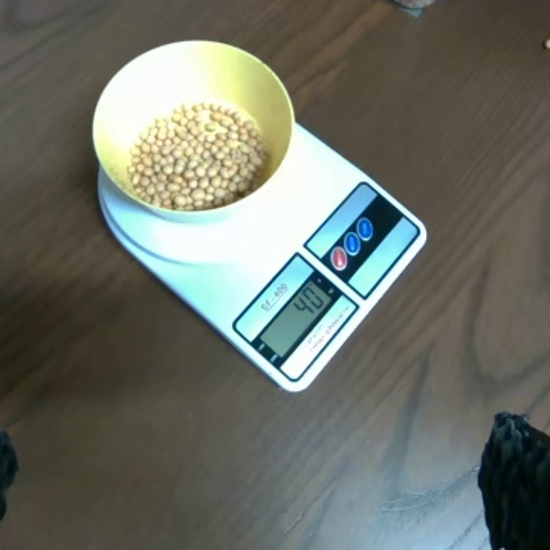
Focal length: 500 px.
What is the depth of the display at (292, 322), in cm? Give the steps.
Physical span: about 5.3 cm
Edges: (270, 349), (322, 288)
Span in the image = sqrt((322 - 270)^2 + (349 - 288)^2) = 80 px
Distance = focal length * physical span / span in the image = 500 * 5.3 / 80 = 33.1 cm
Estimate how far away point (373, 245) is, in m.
0.341
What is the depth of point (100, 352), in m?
0.332
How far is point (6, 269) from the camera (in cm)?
35.0
